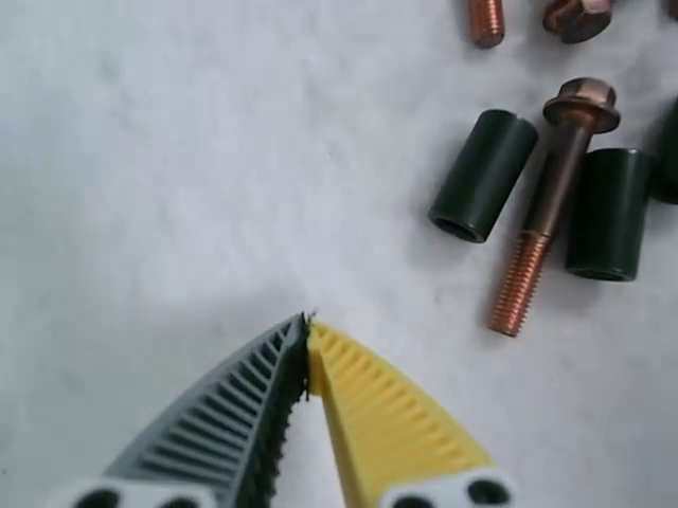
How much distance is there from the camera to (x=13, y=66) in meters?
0.16

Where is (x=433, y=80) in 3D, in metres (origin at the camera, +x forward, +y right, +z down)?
(0.152, 0.029, -0.055)

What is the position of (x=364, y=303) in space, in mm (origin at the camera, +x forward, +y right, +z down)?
(143, 7, 15)

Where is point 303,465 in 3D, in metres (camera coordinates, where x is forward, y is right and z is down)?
(0.137, -0.011, 0.060)

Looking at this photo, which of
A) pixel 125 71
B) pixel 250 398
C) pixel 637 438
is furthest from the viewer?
pixel 125 71

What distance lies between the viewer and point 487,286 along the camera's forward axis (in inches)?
5.60

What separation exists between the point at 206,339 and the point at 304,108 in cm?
7.8

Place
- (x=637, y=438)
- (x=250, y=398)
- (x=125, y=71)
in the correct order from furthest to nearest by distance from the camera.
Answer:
(x=125, y=71)
(x=637, y=438)
(x=250, y=398)

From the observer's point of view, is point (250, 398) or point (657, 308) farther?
point (657, 308)

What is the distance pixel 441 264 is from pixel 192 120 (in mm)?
91

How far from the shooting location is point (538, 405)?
137 millimetres

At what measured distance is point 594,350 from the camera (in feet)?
0.45

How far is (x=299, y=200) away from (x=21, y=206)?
8.9 centimetres

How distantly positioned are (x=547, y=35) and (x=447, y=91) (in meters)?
0.04

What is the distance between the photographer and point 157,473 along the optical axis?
82 mm

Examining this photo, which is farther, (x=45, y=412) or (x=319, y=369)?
(x=45, y=412)

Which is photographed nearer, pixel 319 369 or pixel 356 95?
pixel 319 369

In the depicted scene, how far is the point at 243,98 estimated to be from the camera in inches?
6.07

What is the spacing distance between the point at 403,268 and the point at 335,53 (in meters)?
0.07

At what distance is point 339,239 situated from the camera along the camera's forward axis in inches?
5.76

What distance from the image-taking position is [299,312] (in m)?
0.14

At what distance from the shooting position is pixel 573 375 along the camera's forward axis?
0.14 metres

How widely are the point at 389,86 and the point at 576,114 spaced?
0.183 ft
